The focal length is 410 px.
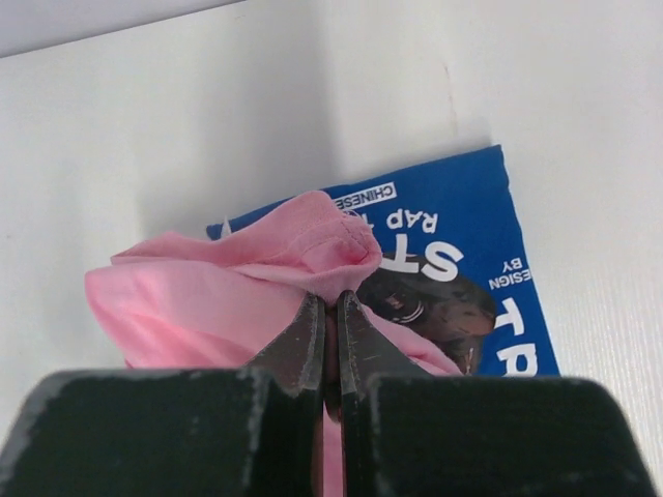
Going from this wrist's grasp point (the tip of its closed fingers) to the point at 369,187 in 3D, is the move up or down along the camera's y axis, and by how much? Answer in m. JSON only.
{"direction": "up", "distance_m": 0.069}

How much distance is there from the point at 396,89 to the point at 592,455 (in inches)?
13.72

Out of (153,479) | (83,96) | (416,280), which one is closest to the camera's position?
(153,479)

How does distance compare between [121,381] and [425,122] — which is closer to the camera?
[121,381]

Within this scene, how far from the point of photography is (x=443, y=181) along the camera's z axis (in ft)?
1.04

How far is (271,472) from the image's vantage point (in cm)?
4.3

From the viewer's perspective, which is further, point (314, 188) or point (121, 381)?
point (314, 188)

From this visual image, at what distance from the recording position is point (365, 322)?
107 mm

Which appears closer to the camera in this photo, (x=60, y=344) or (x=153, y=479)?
(x=153, y=479)

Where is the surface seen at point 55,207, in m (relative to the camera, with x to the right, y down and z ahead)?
(-0.275, -0.044, 0.389)

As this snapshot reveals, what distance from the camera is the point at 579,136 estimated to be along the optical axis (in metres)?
0.32

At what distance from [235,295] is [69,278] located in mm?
303

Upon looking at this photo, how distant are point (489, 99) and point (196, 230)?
27.8cm

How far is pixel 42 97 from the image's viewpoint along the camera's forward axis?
1.282 ft

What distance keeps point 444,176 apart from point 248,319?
0.21 m

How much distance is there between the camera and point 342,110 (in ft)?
1.15

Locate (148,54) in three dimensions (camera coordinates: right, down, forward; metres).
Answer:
(-0.177, -0.185, 0.373)

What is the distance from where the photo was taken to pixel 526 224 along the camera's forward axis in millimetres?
324

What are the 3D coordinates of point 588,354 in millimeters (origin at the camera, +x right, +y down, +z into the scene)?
(202, 82, 324)

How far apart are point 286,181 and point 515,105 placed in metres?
0.20

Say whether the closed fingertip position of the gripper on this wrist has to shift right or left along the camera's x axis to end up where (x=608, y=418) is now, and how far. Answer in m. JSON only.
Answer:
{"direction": "right", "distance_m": 0.023}

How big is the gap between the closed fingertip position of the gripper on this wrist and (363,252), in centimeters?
2.5

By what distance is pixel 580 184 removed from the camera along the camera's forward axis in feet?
1.05

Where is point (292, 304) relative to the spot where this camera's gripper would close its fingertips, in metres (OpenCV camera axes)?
(-0.017, 0.004, 0.009)

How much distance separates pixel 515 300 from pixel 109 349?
14.16 inches

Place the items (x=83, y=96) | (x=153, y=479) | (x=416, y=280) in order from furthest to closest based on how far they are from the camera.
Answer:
(x=83, y=96) → (x=416, y=280) → (x=153, y=479)

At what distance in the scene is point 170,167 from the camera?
14.70 inches
